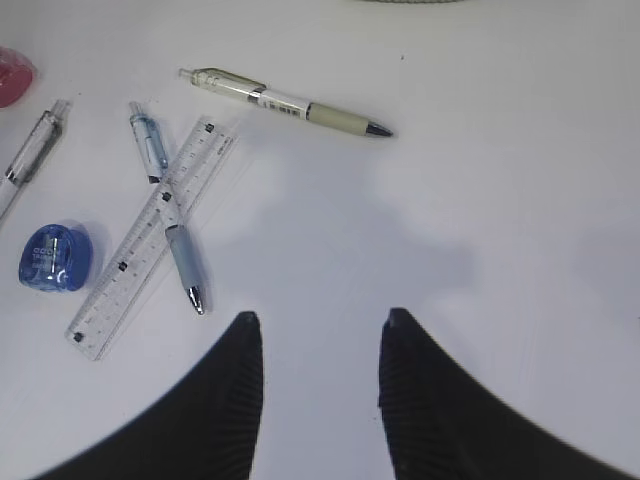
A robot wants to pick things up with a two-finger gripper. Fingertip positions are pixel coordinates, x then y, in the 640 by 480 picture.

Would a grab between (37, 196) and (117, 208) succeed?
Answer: No

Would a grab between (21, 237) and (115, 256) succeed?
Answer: Yes

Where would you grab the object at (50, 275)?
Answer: [[42, 309], [79, 213]]

